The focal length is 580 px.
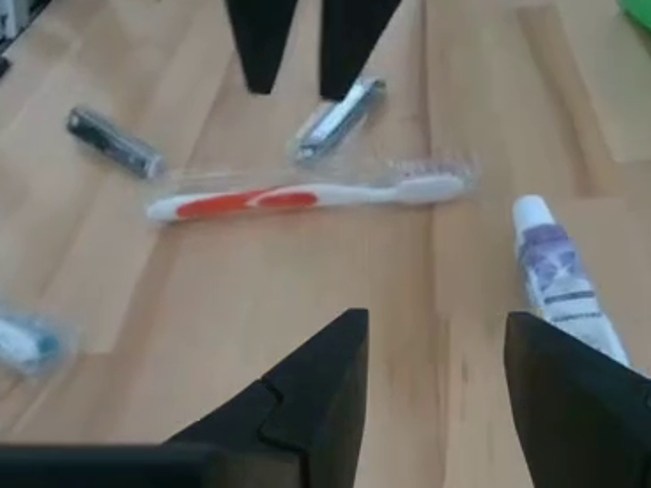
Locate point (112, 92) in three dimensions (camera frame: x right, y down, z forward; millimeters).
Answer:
(-142, -102, 404)

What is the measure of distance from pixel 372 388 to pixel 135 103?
26.5cm

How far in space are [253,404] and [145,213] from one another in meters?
0.258

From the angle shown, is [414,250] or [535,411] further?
[414,250]

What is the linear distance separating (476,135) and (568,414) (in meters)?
0.253

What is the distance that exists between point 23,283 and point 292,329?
13.9cm

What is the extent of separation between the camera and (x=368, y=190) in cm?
28.3

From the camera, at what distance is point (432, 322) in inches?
9.13

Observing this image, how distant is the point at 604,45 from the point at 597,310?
0.730 ft

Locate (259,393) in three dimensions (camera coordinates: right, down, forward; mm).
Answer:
(-8, 18, 72)

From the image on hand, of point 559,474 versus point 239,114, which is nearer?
point 559,474

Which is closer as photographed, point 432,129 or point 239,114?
point 432,129

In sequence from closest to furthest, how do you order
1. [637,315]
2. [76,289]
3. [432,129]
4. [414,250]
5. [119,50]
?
[637,315] < [414,250] < [76,289] < [432,129] < [119,50]

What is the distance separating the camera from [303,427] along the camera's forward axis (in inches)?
2.52

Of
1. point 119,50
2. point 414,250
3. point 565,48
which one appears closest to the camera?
point 414,250

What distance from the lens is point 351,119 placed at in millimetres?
327

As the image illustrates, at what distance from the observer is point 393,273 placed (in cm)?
25.3

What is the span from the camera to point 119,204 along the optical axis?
0.320 meters

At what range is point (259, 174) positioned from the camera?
1.039 ft

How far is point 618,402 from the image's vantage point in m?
0.066

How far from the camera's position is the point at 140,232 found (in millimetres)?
302

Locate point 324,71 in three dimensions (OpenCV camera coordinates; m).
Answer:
(0.000, -0.068, 0.226)

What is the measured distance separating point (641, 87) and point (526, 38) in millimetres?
87
